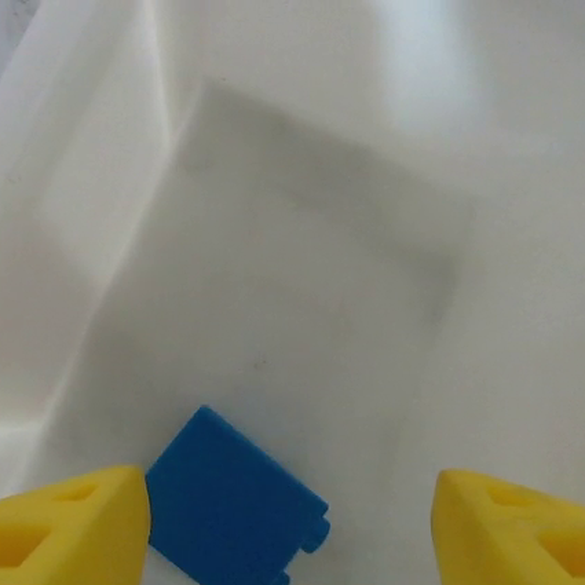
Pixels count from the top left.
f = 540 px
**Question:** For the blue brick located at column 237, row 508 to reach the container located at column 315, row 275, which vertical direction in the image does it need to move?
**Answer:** Up.

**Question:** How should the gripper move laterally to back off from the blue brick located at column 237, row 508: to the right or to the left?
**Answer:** Right.

